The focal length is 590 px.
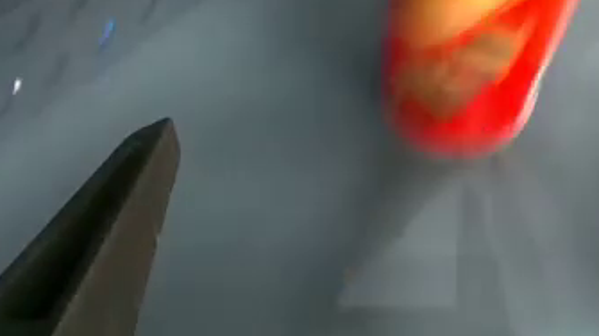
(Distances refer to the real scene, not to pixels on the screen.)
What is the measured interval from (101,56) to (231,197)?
3.97 inches

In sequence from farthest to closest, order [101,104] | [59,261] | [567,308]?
[101,104]
[567,308]
[59,261]

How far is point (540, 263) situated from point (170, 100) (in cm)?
17.3

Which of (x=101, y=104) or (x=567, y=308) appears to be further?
(x=101, y=104)

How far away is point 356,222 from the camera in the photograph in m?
0.23

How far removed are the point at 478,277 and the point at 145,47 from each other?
189 mm

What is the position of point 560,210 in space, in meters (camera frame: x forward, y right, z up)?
(0.213, 0.101, -0.016)

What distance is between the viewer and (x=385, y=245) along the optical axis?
0.720ft

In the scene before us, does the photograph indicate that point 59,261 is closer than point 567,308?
Yes

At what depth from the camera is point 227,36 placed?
0.929 feet

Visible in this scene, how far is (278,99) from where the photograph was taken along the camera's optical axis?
26.1 centimetres

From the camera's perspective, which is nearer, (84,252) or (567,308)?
(84,252)

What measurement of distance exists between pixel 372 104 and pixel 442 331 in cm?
10.1

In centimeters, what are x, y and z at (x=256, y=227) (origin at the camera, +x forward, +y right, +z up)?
(23.2, -1.6, -2.4)

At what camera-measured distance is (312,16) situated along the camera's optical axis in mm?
280

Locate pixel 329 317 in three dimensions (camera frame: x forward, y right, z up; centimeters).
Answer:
(21.0, 1.2, -5.4)

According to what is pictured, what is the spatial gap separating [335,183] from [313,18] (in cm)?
9.0

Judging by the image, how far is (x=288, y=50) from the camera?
27.3 centimetres

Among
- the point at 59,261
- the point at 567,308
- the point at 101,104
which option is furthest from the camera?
the point at 101,104

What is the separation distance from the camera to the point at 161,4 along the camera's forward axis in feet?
0.94

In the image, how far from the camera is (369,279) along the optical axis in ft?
0.70

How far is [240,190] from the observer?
0.793 ft

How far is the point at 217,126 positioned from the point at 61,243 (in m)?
0.17
